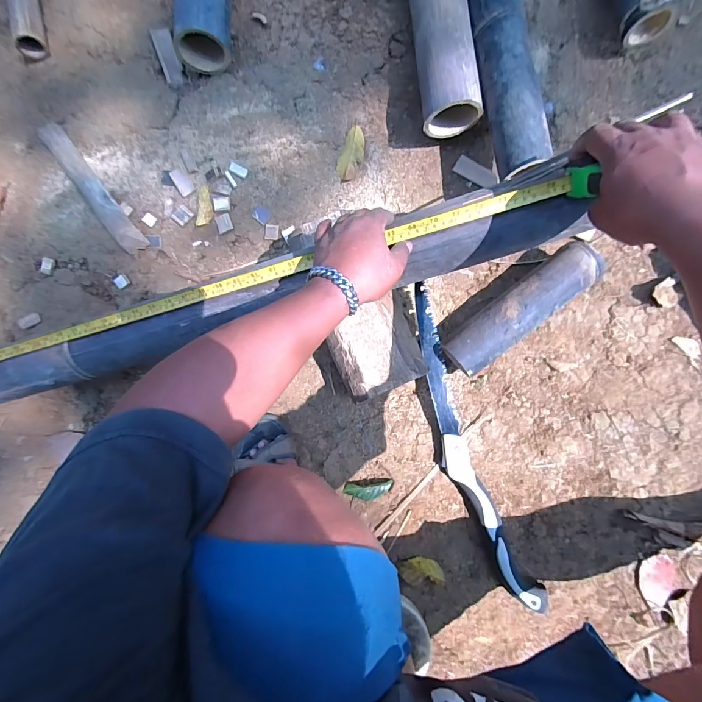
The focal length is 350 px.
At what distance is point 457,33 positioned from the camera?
1.752ft

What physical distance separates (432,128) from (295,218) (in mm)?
273

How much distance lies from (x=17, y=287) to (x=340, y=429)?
671 mm

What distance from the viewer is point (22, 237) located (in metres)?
0.682

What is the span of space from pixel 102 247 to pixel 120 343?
0.293 m

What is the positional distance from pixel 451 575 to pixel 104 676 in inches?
24.68

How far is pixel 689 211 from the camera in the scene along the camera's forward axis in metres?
0.251

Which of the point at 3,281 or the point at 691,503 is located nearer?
the point at 691,503

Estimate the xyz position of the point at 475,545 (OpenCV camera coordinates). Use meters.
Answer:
(0.219, 0.342, 0.624)

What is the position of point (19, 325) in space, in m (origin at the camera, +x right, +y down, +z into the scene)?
(-0.631, -0.049, 0.676)

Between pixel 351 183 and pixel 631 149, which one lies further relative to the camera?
pixel 351 183

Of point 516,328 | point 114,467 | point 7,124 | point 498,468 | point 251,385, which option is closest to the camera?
point 114,467

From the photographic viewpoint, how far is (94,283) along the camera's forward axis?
663 mm

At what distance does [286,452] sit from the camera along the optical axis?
598mm

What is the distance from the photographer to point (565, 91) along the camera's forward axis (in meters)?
0.627

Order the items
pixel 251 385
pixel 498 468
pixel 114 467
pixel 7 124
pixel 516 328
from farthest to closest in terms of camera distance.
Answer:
1. pixel 7 124
2. pixel 498 468
3. pixel 516 328
4. pixel 251 385
5. pixel 114 467

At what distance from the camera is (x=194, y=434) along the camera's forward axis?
0.230 meters

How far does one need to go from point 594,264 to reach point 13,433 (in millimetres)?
1071

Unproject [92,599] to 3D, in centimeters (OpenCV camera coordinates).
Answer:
(-10.5, 10.1, 14.4)

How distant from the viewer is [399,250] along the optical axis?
0.392 metres

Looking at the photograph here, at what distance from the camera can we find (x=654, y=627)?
607 millimetres

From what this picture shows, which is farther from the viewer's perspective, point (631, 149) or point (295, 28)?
point (295, 28)

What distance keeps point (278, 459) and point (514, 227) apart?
1.612ft
